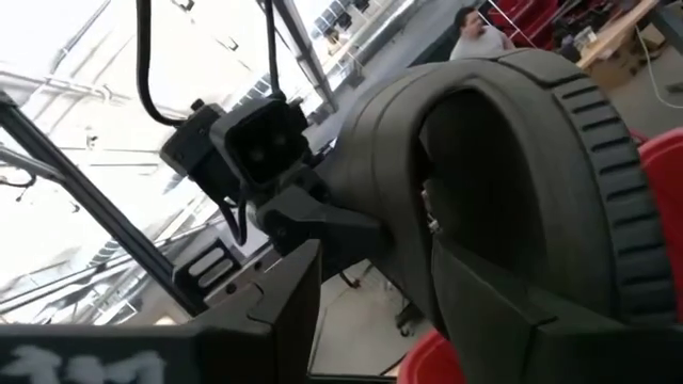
Shifting the gripper to the camera's right: is that moving closer to the ribbed strap near 598,160? Return JSON.
Answer: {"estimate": "yes"}
Which direction, right or left, do you sweep the sole near 616,176 to get it farther from the gripper, as the camera sees it? Return JSON.
Answer: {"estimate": "right"}
